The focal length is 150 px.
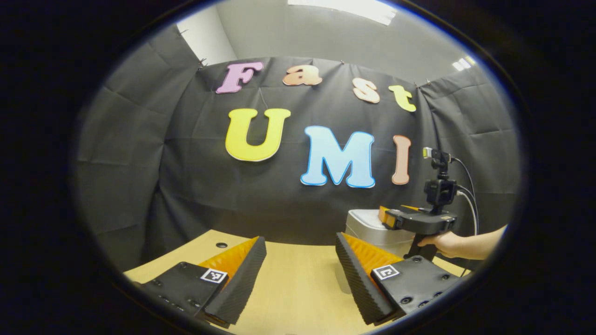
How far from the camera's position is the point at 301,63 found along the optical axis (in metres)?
0.870

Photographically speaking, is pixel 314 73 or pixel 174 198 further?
pixel 314 73

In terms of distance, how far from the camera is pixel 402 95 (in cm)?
86.4

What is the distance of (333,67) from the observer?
86.7 cm

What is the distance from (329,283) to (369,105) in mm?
1123

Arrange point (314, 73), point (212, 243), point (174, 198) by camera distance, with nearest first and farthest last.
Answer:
1. point (212, 243)
2. point (174, 198)
3. point (314, 73)

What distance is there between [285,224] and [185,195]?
2.150 feet

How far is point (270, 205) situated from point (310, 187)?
237 millimetres

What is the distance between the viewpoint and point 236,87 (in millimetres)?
830

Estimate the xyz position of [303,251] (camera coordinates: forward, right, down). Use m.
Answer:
(0.666, 0.036, 0.459)

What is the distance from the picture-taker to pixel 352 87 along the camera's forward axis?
33.04 inches

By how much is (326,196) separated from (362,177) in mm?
233

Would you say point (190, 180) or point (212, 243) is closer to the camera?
point (212, 243)

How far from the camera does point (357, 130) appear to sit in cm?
80.5

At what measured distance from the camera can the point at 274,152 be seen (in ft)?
2.547

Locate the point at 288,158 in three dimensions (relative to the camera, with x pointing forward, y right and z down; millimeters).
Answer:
(774, -42, -83)

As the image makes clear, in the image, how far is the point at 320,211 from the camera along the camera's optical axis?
2.465 ft

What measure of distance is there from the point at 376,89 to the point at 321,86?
45.3 cm

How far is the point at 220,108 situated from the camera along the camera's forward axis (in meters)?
0.799

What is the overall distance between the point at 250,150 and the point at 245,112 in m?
0.276

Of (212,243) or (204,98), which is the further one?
(204,98)

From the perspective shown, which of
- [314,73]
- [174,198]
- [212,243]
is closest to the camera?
[212,243]

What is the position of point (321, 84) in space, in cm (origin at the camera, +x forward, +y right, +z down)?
(83.2, 16.9, -67.2)
